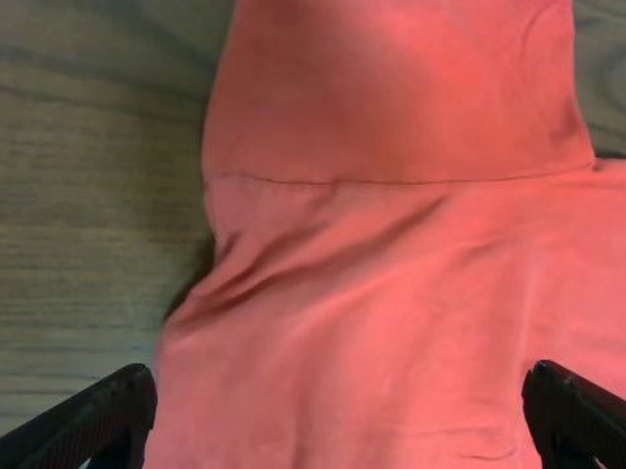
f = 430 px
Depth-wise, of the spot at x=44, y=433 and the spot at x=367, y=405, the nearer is the spot at x=44, y=433.
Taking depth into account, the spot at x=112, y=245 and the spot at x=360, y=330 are 5 inches apart.
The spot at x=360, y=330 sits 9 inches from the camera.
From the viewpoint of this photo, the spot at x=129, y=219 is 8 inches away.
